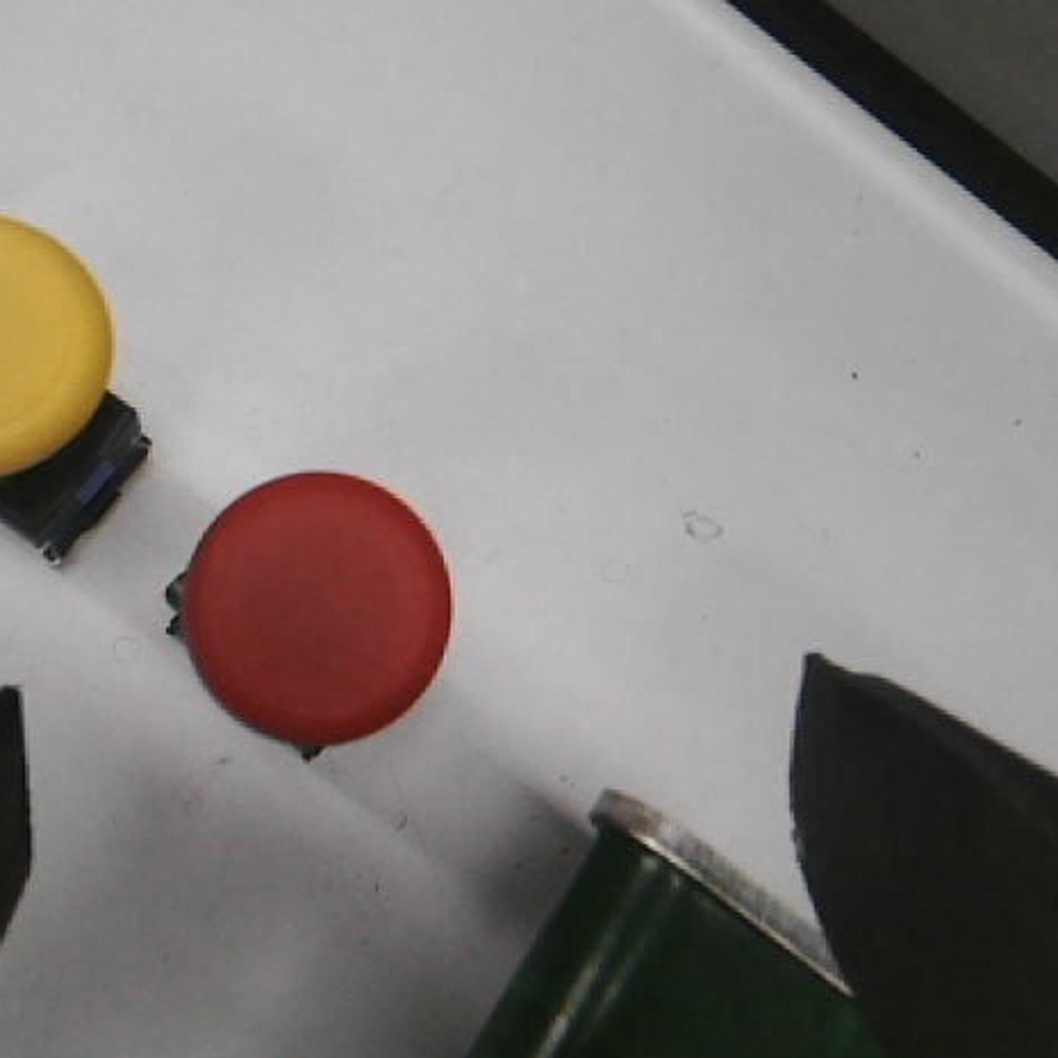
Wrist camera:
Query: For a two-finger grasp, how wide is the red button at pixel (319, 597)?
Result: 4 cm
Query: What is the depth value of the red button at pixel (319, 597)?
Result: 16 cm
